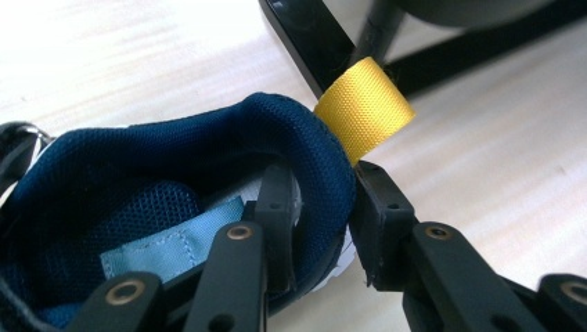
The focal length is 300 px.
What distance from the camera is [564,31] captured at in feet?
0.764

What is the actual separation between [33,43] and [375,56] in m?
0.221

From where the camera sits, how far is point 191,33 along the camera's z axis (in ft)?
0.692

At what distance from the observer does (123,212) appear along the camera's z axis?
11.9cm

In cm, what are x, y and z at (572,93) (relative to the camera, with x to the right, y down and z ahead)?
(20.3, -5.3, 21.8)

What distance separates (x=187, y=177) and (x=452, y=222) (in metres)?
0.150

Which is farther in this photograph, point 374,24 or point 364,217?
point 374,24

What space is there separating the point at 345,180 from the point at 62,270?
10.6 cm

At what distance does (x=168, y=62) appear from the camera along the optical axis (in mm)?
201

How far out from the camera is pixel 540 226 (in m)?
0.180

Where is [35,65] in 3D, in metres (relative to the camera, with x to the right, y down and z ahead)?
(-0.168, -0.065, 0.193)

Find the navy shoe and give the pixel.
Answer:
(172,187)

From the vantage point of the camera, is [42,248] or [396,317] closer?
[42,248]

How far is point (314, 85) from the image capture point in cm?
19.4

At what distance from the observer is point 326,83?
0.191m

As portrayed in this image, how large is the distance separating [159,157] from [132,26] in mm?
143

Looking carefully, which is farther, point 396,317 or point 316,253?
point 396,317

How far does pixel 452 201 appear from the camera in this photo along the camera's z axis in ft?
0.596
